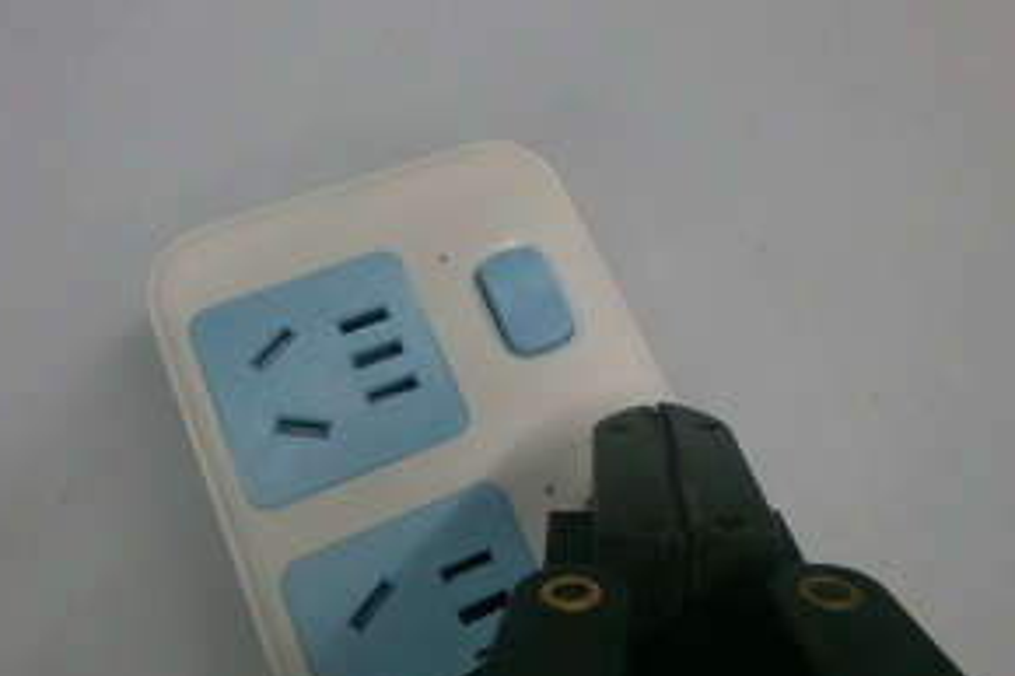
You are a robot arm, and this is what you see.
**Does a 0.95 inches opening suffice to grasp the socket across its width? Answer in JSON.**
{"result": false}

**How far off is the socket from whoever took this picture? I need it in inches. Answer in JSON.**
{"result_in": 4.6}

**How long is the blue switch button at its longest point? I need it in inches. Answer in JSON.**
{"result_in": 0.7}

